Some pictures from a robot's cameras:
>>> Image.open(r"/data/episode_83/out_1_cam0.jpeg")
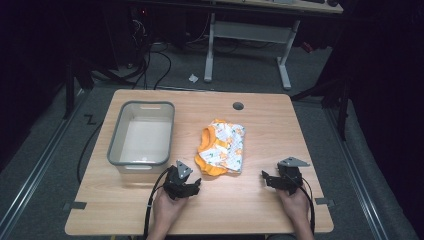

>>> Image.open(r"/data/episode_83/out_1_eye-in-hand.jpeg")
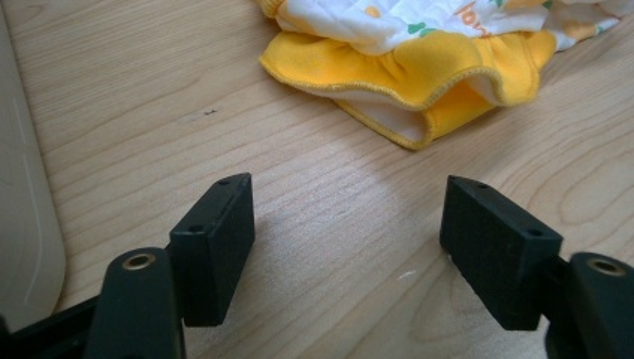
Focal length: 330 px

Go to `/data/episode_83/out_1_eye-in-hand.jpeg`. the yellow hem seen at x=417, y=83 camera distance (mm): 108
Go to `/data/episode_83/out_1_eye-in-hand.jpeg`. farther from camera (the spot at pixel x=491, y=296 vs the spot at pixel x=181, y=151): spot at pixel x=181, y=151
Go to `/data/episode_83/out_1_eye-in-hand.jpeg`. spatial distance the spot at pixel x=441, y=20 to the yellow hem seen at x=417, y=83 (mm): 40
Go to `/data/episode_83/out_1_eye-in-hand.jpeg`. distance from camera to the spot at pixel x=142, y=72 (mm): 144
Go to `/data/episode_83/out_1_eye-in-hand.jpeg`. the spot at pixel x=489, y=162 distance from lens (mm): 121
